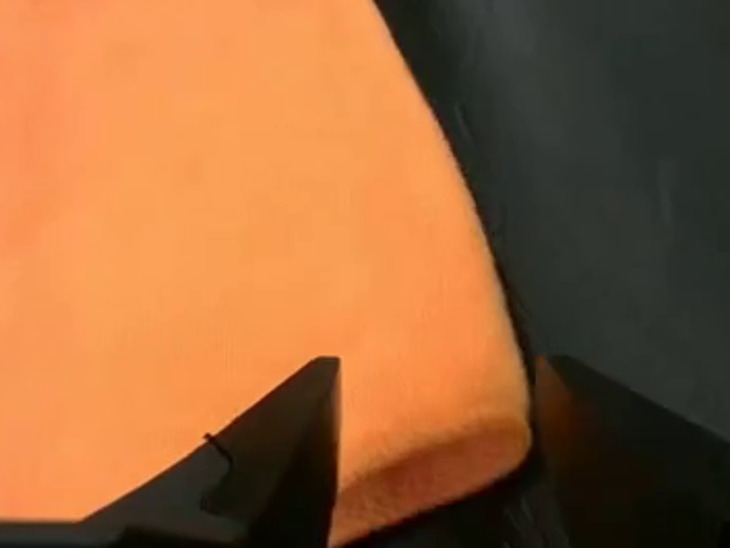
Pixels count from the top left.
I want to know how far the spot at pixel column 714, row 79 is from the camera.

roughly 15.5 cm

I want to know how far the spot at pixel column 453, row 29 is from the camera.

roughly 20.4 cm

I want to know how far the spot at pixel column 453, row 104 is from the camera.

roughly 18.9 cm

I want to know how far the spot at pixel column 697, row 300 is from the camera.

roughly 13.1 cm

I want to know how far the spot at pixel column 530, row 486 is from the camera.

roughly 12.9 cm

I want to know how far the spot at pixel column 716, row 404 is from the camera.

roughly 12.1 cm

